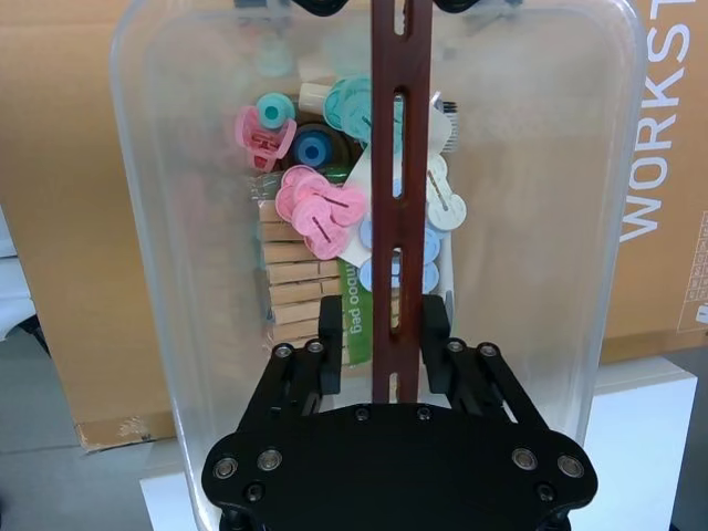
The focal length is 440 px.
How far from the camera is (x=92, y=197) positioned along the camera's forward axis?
0.303m

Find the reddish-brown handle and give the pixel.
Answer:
(401, 110)

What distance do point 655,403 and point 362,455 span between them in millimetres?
419

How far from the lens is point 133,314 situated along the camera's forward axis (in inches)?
13.12

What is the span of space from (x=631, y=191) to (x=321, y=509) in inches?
15.18

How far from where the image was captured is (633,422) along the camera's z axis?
0.409m

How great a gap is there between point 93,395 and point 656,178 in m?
0.503

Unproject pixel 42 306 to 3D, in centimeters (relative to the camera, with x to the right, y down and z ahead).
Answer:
(-23.0, 3.0, 32.0)

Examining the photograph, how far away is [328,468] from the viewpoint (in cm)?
10.7

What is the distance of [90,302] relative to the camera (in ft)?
1.066

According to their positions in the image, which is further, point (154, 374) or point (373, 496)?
point (154, 374)

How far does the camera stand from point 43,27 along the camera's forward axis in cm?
26.8

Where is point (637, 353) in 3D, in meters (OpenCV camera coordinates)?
(0.284, 0.087, 0.428)

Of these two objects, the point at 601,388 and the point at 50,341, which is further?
the point at 601,388

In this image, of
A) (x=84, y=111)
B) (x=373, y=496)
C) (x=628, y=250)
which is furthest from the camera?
(x=628, y=250)

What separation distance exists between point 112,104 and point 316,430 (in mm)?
273

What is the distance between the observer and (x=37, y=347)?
82.5cm

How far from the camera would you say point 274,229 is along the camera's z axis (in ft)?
0.946
